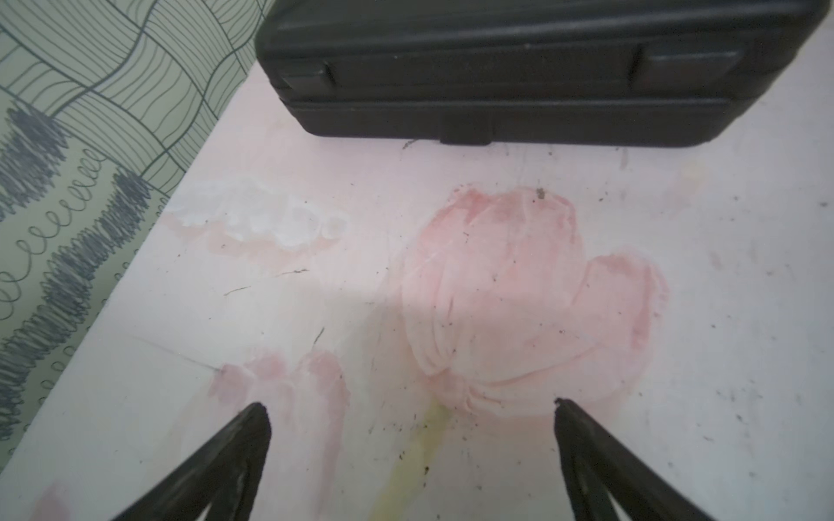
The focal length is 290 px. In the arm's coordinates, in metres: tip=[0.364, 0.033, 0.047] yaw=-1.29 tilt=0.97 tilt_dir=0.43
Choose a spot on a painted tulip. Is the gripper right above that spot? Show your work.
Painted tulip: pixel (519, 293)
Going straight down, the gripper lands at: (428, 419)
Error right in the picture ≈ 0.044 m
Error up in the picture ≈ 0.048 m
Picture right, in the arm's axes = (cos(yaw), sin(yaw)) = (cos(-1.29), sin(-1.29)) = (0.277, -0.961)
Picture up, in the arm's axes = (-sin(yaw), cos(yaw)) = (0.961, 0.277)
Move = error right × picture right + error up × picture up = 0.044 × (0.277, -0.961) + 0.048 × (0.961, 0.277) = (0.058, -0.029) m
Target = tip + move = (0.364, 0.033) + (0.058, -0.029) = (0.422, 0.004) m
Distance to move = √(0.058² + (-0.029)²) = 0.065 m
Lined up (within 0.02 m)? 0.065 ≥ 0.02, so no
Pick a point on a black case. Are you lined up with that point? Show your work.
Black case: pixel (497, 67)
Going straight down, the gripper lands at: (428, 419)
Error right in the picture ≈ 0.043 m
Error up in the picture ≈ 0.124 m
Picture right, in the arm's axes = (cos(yaw), sin(yaw)) = (cos(-1.29), sin(-1.29)) = (0.277, -0.961)
Picture up, in the arm's axes = (-sin(yaw), cos(yaw)) = (0.961, 0.277)
Move = error right × picture right + error up × picture up = 0.043 × (0.277, -0.961) + 0.124 × (0.961, 0.277) = (0.131, -0.007) m
Target = tip + move = (0.364, 0.033) + (0.131, -0.007) = (0.495, 0.026) m
Distance to move = √(0.131² + (-0.007)²) = 0.131 m
Lined up (within 0.02 m)? 0.131 ≥ 0.02, so no
